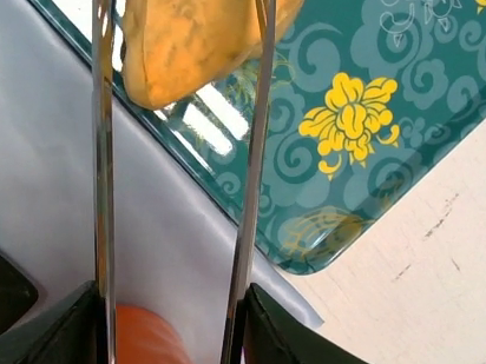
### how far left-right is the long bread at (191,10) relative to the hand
right: 0.6 centimeters

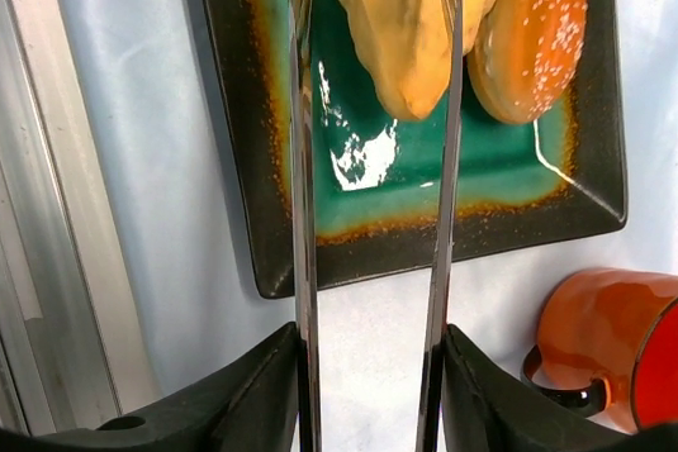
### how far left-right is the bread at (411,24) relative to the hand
right: 1.3 centimeters

